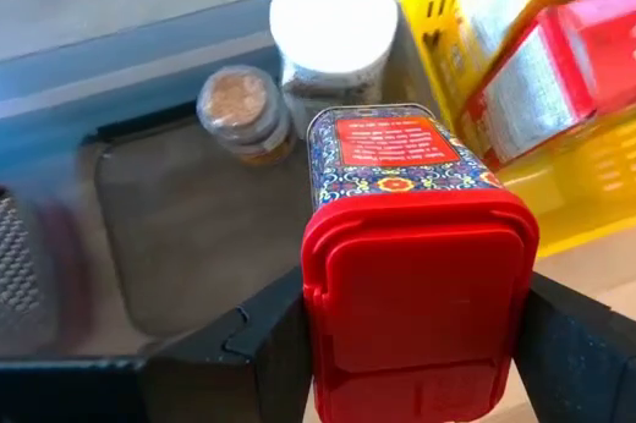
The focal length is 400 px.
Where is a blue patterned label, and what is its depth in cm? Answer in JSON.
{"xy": [347, 180], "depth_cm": 8.4}
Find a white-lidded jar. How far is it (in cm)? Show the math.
Pixel: (333, 32)
Opposite edges: (283, 60), (387, 60)
Size in pixels = 387 − 283 = 104 px
Actual size ≈ 3.6 cm
Depth = focal length × actual size ÷ size in pixels = 400 × 3.6 ÷ 104 = 13.8 cm
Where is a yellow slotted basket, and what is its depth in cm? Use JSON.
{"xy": [618, 166], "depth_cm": 22.6}
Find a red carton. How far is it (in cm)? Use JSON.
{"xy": [618, 56], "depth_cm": 12.6}
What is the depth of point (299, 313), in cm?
7.9
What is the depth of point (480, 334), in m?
0.086
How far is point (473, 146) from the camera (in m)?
0.219
